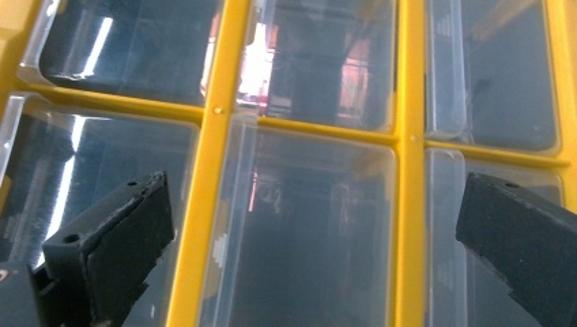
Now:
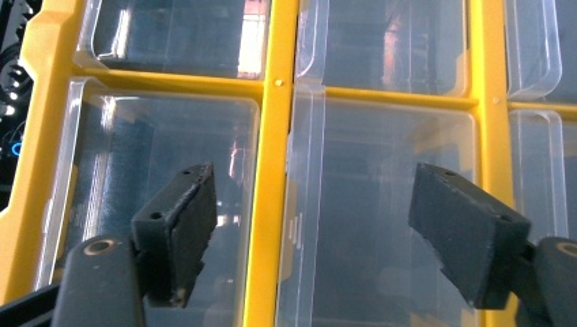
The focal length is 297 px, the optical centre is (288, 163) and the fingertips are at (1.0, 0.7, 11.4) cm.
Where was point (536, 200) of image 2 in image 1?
[443, 229]
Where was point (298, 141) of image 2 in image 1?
[229, 166]
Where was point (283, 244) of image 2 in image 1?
[208, 263]
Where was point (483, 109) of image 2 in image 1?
[403, 146]
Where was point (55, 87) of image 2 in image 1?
out of view
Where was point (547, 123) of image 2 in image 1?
[453, 161]
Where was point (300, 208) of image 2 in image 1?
[225, 229]
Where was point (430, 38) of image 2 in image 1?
[373, 77]
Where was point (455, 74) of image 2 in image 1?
[384, 112]
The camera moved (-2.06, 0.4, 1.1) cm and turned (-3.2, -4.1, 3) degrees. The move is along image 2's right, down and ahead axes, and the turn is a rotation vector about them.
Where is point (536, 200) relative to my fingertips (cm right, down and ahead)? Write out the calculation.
Same point in image 1: (443, 229)
Lens distortion: small
Without the rotation = (443, 229) rotated by (3.2, 4.1, -3) degrees = (472, 205)
Disparity in x = 472 - 536 = -64 px
Pixels from centre = 472 - 288 = 184 px
Depth = (focal length × move right - pixels from centre × move ahead) / disparity = (297 × (-2.06) - 184 × 1.1) / (-64) = (-611.82 - 202.4) / (-64) = -814.22 / (-64) = 12.7 cm
Right of the camera ≈ 10.8 cm
Down from the camera ≈ 1.6 cm
From the fingertips = (right, down, depth) - fingertips = (10.8, 1.6, 12.7) - (1.0, 0.7, 11.4) = (9.8, 0.9, 1.3) cm
Would closing now pinch that exact spot? no
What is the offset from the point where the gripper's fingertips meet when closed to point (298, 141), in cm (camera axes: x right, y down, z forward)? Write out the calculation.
Same point in image 1: (229, 166)
Lens distortion: small
Without the rotation = (229, 166) rotated by (3.2, 4.1, -3) degrees = (251, 152)
Disparity in x = 251 - 298 = -47 px
Pixels from centre = 251 - 288 = -37 px
Depth = (focal length × move right - pixels from centre × move ahead) / disparity = (297 × (-2.06) - (-37) × 1.1) / (-47) = (-611.82 - (-40.7)) / (-47) = -571.12 / (-47) = 12.2 cm
Right of the camera = (x - centre x) × depth / focal length = (298 - 288) × 12.2 / 297 = 0.4 cm
Down from the camera = (y - centre y) × depth / focal length = (141 - 163) × 12.2 / 297 = -0.9 cm
From the fingertips = (right, down, depth) - fingertips = (0.4, -0.9, 12.2) - (1.0, 0.7, 11.4) = (-0.6, -1.6, 0.8) cm
Would closing now pinch that exact spot? maybe
